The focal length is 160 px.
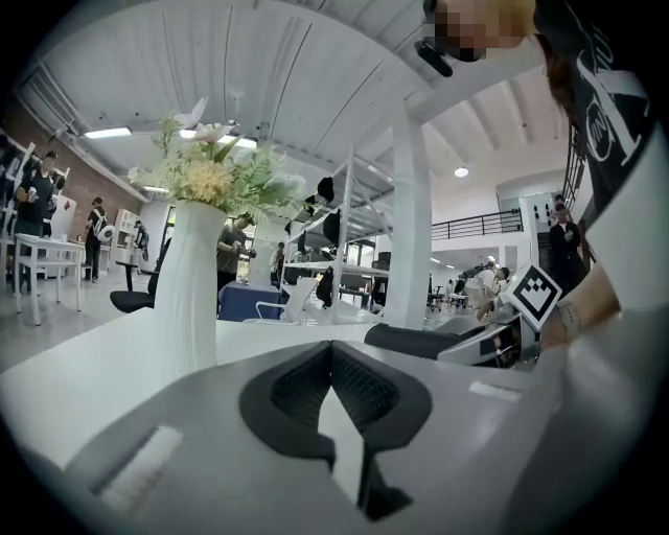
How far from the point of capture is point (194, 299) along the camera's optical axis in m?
0.17

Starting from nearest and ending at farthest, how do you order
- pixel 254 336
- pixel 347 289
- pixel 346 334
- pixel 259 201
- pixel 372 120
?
pixel 259 201, pixel 254 336, pixel 346 334, pixel 372 120, pixel 347 289

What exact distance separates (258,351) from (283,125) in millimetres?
2784

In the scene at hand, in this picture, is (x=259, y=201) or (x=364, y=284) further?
(x=364, y=284)

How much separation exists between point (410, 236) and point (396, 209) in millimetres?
292

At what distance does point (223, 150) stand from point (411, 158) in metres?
1.48

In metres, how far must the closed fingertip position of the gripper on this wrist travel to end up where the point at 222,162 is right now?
0.26

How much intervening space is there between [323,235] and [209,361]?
1987 millimetres

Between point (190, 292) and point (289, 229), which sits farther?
point (289, 229)

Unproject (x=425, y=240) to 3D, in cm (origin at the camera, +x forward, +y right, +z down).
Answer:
(111.1, 73.0, -19.0)

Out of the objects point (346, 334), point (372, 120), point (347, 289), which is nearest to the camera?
point (346, 334)

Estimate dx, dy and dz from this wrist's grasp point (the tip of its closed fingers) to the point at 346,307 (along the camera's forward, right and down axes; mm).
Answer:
(1572, 152, 411)

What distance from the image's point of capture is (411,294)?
1020 millimetres

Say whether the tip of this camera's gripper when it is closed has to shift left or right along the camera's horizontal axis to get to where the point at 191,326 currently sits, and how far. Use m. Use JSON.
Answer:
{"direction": "left", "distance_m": 0.190}

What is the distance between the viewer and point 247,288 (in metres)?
1.60

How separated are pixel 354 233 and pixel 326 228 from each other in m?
0.83

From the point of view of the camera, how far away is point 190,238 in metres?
0.16

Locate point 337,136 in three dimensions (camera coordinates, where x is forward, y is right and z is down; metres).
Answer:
(2.001, 0.081, -1.961)

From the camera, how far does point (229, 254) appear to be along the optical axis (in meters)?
1.90

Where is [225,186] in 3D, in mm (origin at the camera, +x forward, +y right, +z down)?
(158, -129, -96)

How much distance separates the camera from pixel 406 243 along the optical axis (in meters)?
1.10

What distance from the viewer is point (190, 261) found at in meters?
0.16

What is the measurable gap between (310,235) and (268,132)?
6.018 feet

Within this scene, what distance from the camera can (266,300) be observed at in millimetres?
1675

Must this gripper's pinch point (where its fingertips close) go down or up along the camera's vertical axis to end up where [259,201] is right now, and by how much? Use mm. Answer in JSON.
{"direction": "up", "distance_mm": 154}

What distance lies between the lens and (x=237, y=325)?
1.226 ft
